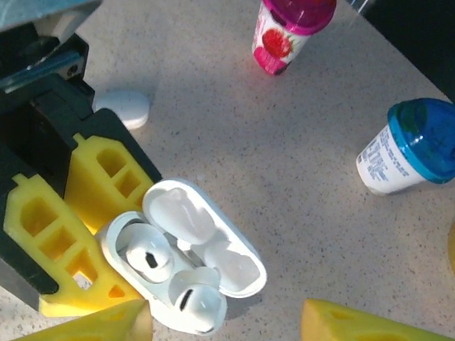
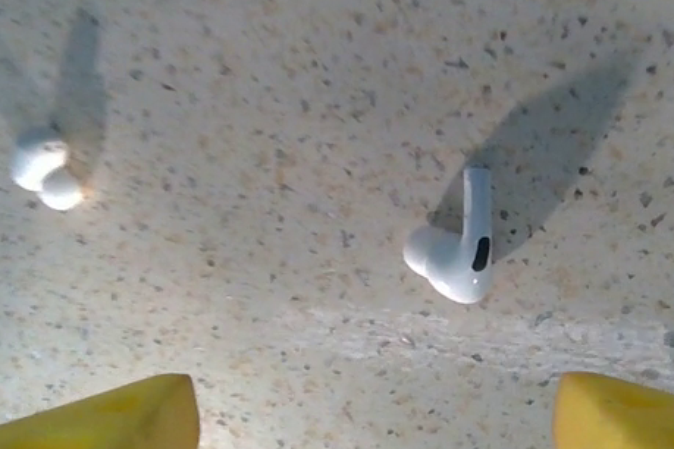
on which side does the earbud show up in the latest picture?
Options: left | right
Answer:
right
